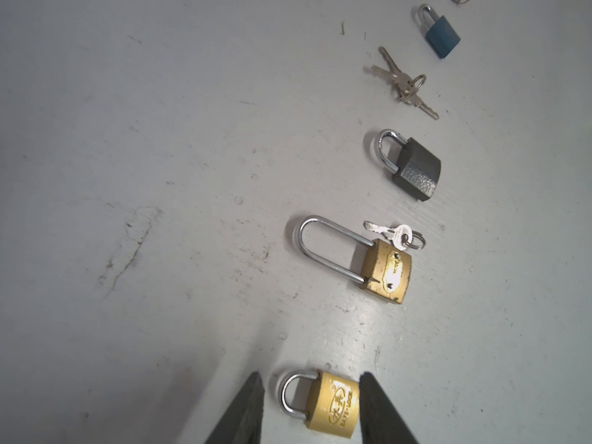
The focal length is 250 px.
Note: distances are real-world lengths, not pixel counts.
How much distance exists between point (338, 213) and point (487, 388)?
0.502ft

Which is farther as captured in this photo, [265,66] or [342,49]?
[342,49]

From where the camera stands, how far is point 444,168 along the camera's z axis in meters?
0.191

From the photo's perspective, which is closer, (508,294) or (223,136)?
(223,136)

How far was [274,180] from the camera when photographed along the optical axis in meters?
0.143

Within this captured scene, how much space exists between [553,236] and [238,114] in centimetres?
28.8

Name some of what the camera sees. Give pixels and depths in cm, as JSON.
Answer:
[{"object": "small brass padlock", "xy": [325, 403], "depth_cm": 11.3}]

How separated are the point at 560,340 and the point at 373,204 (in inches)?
8.00

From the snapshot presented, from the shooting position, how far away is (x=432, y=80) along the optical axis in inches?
8.21

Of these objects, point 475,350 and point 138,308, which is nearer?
point 138,308

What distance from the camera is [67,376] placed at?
0.097 m

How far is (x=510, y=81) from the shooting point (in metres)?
0.248

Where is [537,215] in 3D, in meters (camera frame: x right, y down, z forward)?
(0.222, -0.007, 0.217)

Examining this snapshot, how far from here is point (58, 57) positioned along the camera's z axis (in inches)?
4.92

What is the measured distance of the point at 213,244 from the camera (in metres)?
0.125

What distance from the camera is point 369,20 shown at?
0.652 feet

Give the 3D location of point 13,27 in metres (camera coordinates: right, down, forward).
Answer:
(-0.121, -0.077, 0.123)

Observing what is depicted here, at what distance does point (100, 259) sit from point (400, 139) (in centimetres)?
18.1
